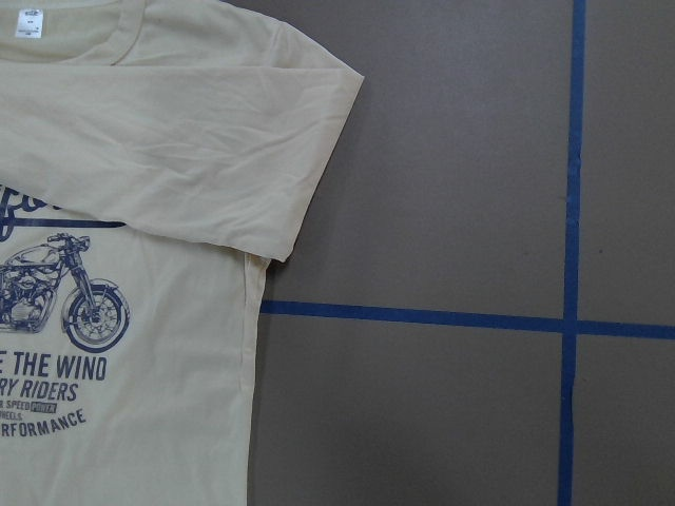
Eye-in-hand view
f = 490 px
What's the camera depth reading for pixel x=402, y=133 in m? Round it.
0.38 m
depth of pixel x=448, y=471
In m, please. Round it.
0.35 m
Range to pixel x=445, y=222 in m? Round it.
0.37 m
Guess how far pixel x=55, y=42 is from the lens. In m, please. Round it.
0.39 m
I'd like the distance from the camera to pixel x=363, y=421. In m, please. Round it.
0.36 m
